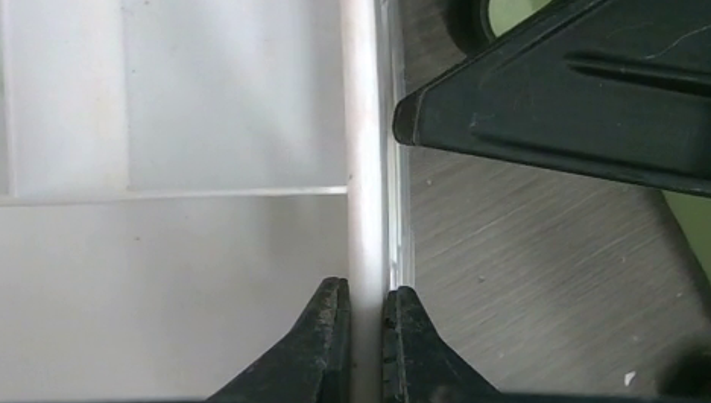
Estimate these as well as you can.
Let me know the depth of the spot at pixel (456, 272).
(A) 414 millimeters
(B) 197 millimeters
A
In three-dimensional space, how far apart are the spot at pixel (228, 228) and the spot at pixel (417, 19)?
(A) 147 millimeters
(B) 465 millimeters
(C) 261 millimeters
C
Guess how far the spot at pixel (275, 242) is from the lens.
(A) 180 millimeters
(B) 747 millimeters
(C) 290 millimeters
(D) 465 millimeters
A
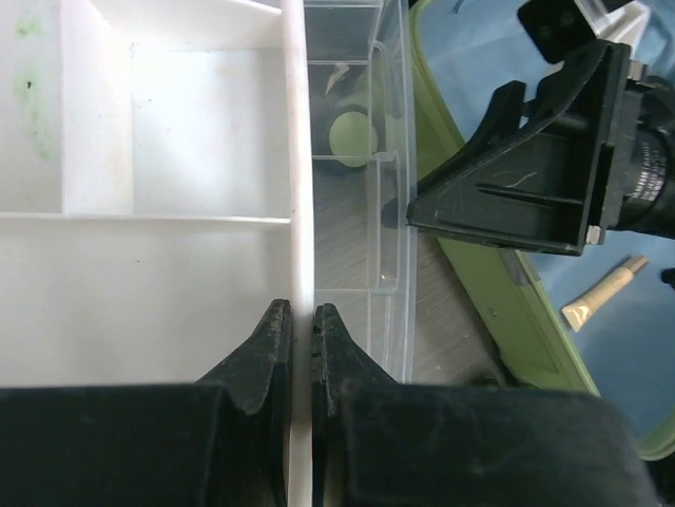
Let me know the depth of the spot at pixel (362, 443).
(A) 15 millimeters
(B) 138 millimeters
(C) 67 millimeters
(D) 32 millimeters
D
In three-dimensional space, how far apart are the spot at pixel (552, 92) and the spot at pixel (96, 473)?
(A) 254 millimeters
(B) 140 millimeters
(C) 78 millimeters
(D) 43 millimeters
A
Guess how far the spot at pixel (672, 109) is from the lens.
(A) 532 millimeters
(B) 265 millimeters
A
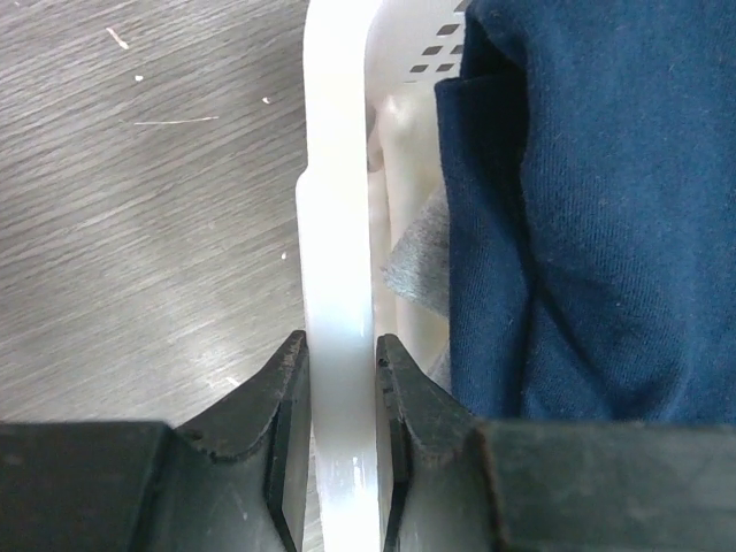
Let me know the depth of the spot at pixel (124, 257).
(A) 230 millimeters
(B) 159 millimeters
A
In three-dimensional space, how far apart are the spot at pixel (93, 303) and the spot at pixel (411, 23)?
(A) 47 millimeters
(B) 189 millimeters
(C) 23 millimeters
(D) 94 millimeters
B
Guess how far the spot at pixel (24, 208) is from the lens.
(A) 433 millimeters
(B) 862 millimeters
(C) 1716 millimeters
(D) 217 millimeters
D
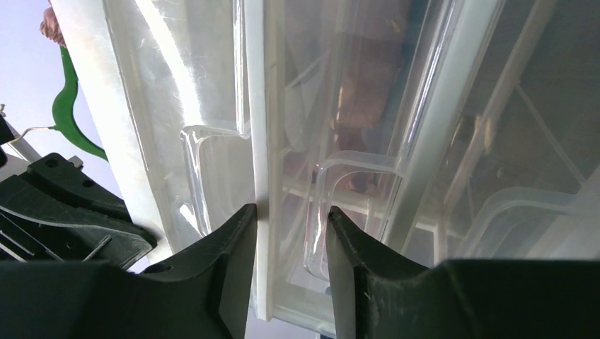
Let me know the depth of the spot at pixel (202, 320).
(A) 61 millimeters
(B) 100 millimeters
A
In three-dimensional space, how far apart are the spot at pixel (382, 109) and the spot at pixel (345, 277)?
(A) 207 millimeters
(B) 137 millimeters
B
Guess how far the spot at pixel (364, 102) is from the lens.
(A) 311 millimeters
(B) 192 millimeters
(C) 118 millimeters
B
